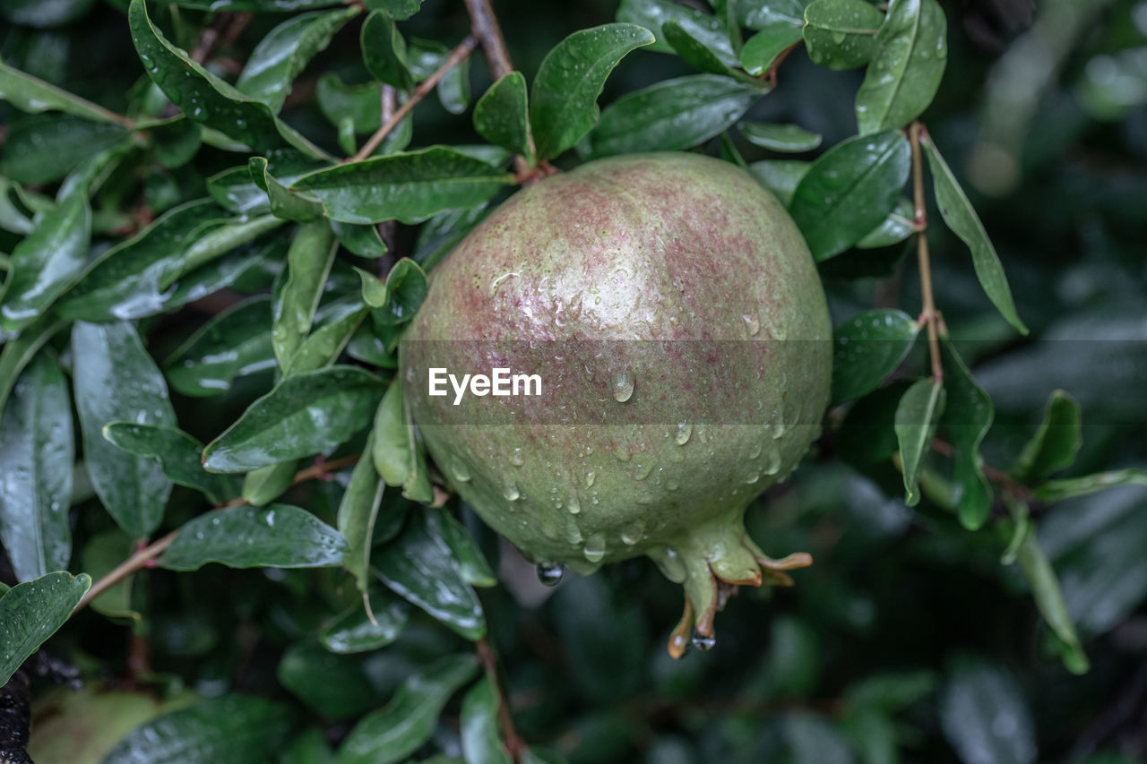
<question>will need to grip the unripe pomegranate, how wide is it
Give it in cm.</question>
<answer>Roughly 7 centimetres</answer>
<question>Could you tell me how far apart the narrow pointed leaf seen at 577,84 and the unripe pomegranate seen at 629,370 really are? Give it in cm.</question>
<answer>Roughly 6 centimetres</answer>
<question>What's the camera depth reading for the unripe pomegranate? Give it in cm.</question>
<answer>Roughly 22 centimetres</answer>
